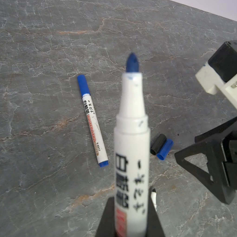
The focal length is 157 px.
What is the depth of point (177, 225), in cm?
22.2
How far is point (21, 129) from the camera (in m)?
0.21
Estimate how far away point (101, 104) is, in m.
0.26
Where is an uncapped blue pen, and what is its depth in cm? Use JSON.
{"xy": [132, 135], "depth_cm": 5.3}
